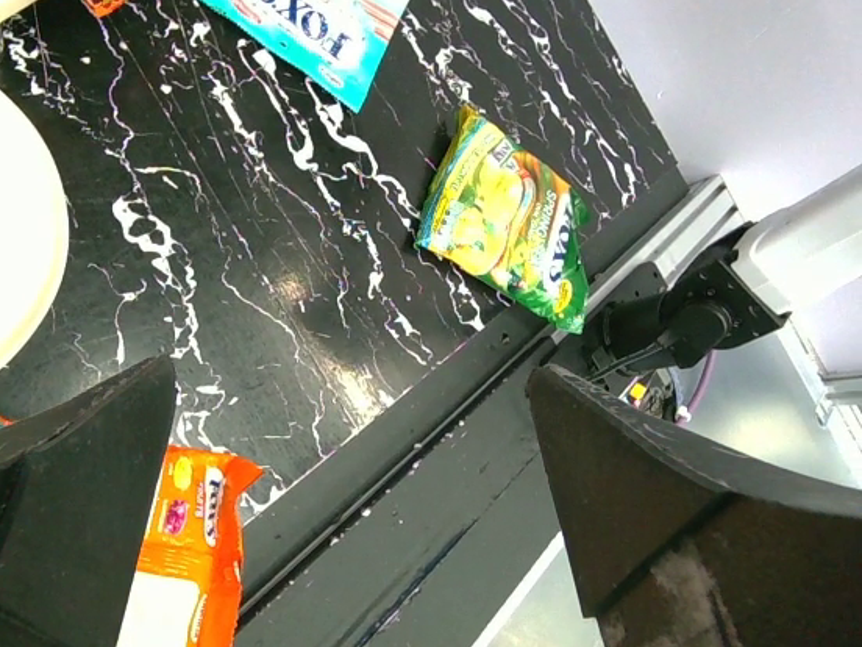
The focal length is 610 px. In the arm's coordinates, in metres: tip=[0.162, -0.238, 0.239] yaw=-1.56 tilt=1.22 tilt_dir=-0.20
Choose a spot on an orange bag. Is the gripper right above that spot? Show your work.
Orange bag: at (186, 583)
Spot straight below the gripper: (154, 432)
Error right in the picture ≈ 0.016 m
Error up in the picture ≈ -0.074 m
Picture right, in the arm's axes = (cos(yaw), sin(yaw)) = (cos(-1.56), sin(-1.56)) = (0.011, -1.000)
Picture up, in the arm's axes = (-sin(yaw), cos(yaw)) = (1.000, 0.011)
Move = error right × picture right + error up × picture up = 0.016 × (0.011, -1.000) + (-0.074) × (1.000, 0.011) = (-0.074, -0.017) m
New position = tip + move = (0.162, -0.238) + (-0.074, -0.017) = (0.088, -0.255) m
Distance to move = √((-0.074)² + (-0.017)²) = 0.076 m
Lined up (within 0.02 m)? 0.076 ≥ 0.02, so no
